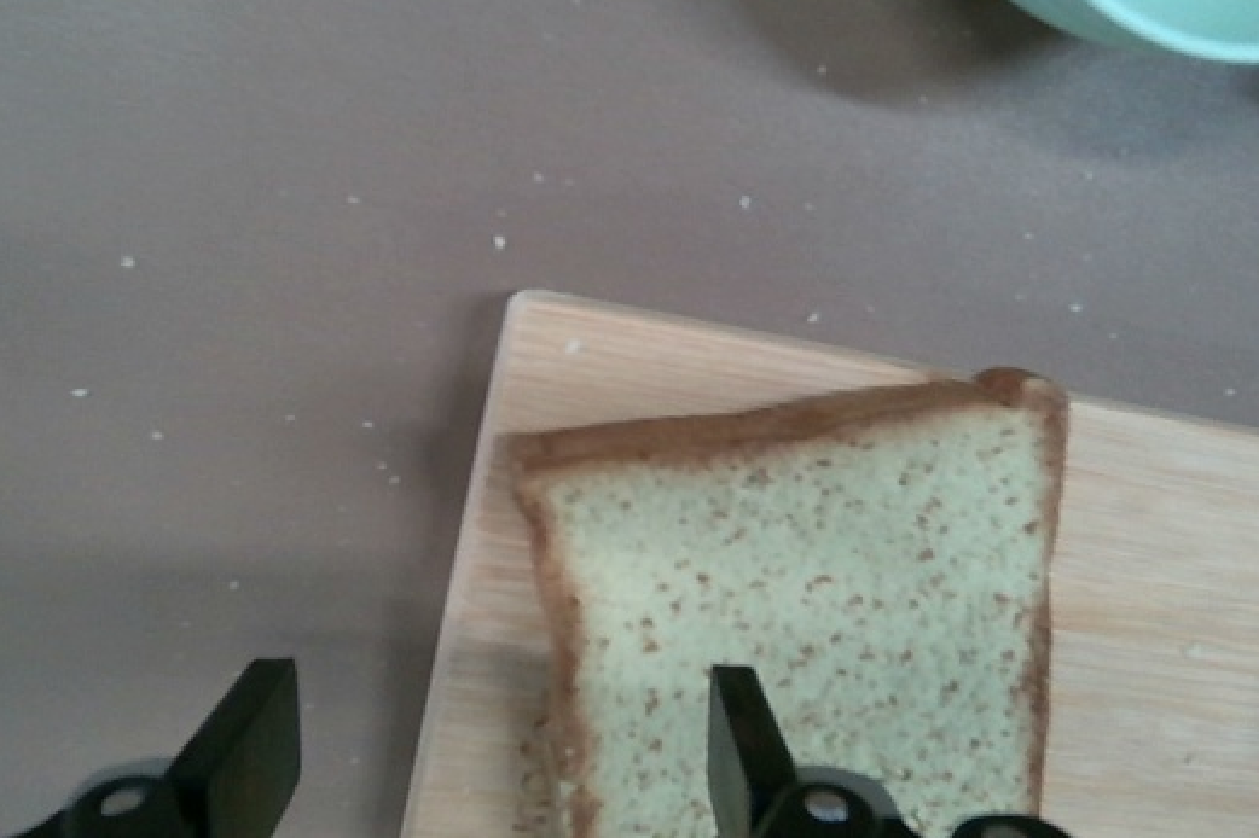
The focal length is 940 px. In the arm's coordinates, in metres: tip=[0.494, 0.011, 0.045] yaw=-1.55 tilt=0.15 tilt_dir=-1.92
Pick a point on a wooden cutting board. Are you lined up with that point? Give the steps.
Wooden cutting board: pixel (1190, 771)
Going straight down, the gripper lands at: (494, 608)
Gap right in the image ~ 0.176 m
Gap up in the image ~ -0.059 m
Image right, in the arm's axes = (cos(yaw), sin(yaw)) = (cos(-1.55), sin(-1.55)) = (0.021, -1.000)
Image up, in the arm's axes = (-sin(yaw), cos(yaw)) = (1.000, 0.021)
Move = gap right * image right + gap up * image up = 0.176 * (0.021, -1.000) + (-0.059) * (1.000, 0.021) = (-0.055, -0.177) m
Goal = tip + move = (0.494, 0.011) + (-0.055, -0.177) = (0.439, -0.166) m
Length of the move = sqrt((-0.055)**2 + (-0.177)**2) = 0.185 m
Lined up (within 0.02 m)? 0.185 >= 0.02, so no
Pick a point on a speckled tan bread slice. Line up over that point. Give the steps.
Speckled tan bread slice: pixel (851, 542)
Going straight down, the gripper lands at: (494, 608)
Gap right in the image ~ 0.072 m
Gap up in the image ~ 0.016 m
Image right, in the arm's axes = (cos(yaw), sin(yaw)) = (cos(-1.55), sin(-1.55)) = (0.021, -1.000)
Image up, in the arm's axes = (-sin(yaw), cos(yaw)) = (1.000, 0.021)
Move = gap right * image right + gap up * image up = 0.072 * (0.021, -1.000) + 0.016 * (1.000, 0.021) = (0.018, -0.072) m
Goal = tip + move = (0.494, 0.011) + (0.018, -0.072) = (0.512, -0.061) m
Length of the move = sqrt(0.018**2 + (-0.072)**2) = 0.074 m
Lined up before the move (within 0.02 m)? 0.074 >= 0.02, so no
